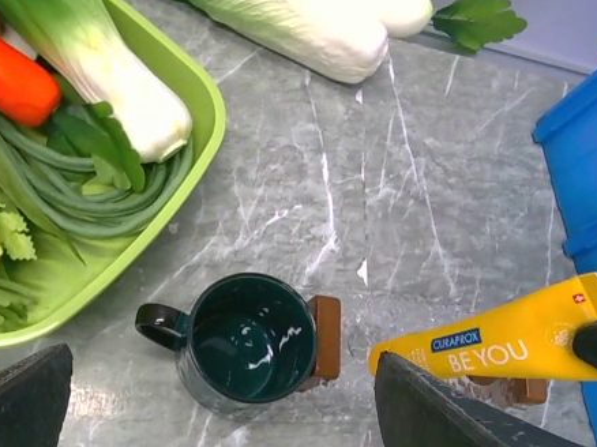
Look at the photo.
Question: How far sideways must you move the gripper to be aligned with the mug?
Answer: right 1.1 centimeters

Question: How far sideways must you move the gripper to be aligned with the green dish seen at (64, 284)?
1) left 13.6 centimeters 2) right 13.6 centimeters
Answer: 1

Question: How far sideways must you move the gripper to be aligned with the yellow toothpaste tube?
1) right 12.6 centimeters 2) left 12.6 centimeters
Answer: 1

